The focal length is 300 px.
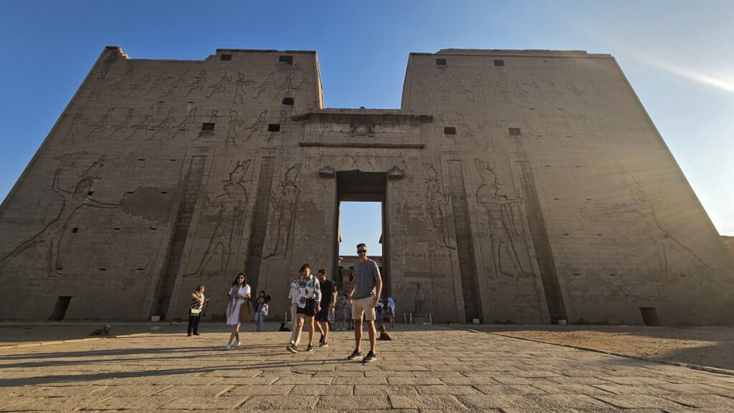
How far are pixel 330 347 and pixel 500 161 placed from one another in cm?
1418

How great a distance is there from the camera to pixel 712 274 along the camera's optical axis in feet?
45.2

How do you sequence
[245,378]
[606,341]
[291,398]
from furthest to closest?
1. [606,341]
2. [245,378]
3. [291,398]

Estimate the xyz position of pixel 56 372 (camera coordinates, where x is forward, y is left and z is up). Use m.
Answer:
(3.24, 3.33, -1.78)

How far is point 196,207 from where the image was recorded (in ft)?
47.2

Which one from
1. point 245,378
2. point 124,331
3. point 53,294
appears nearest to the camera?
point 245,378

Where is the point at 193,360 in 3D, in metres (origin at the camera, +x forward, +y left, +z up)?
(3.99, 2.28, -2.03)

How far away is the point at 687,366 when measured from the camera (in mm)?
3521

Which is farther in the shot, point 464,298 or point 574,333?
point 464,298

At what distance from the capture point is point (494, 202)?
15078 mm

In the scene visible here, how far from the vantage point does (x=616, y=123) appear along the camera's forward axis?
17.9m

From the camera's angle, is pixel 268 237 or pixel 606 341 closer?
pixel 606 341

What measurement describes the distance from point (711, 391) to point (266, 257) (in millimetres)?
13263

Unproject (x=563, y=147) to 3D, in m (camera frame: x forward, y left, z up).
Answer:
(16.86, -10.98, 3.32)

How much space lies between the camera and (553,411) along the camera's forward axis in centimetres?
196

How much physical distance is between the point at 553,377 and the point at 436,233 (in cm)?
1140

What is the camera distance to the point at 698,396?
7.63ft

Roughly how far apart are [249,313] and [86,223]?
1339 centimetres

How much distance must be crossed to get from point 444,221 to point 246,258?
9301mm

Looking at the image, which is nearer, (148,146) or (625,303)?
(625,303)

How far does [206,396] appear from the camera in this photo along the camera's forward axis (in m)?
2.30

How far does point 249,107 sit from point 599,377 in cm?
1840

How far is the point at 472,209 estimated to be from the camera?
48.7ft
